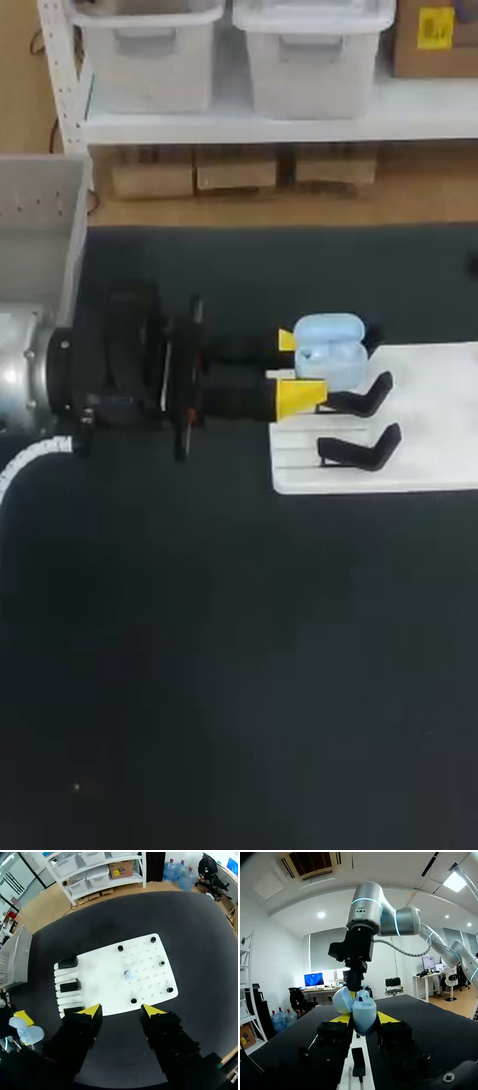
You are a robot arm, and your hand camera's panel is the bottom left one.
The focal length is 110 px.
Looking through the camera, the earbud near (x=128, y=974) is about 8.5 in away.
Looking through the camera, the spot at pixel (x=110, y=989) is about 8.9 in away.
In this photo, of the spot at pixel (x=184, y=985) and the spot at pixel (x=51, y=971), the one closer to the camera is the spot at pixel (x=184, y=985).
